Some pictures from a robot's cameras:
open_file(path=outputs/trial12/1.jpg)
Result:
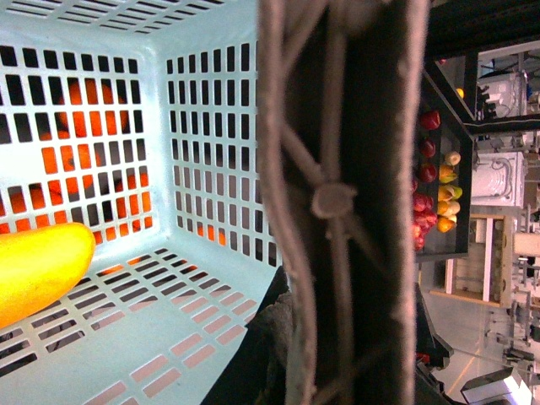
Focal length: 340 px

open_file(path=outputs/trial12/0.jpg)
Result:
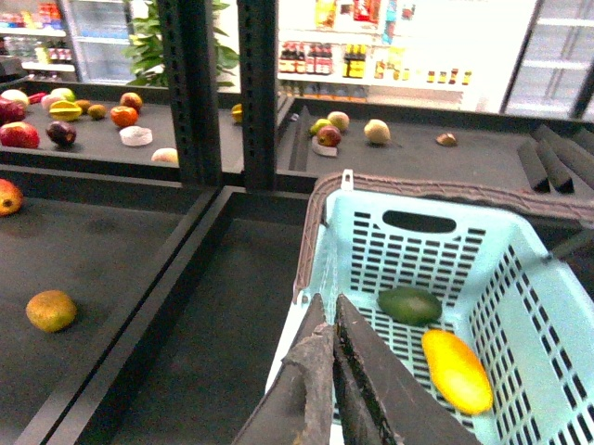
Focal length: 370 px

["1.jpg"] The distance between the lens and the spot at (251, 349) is 6.6 centimetres.
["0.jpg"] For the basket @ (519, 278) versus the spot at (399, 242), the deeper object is the spot at (399, 242).
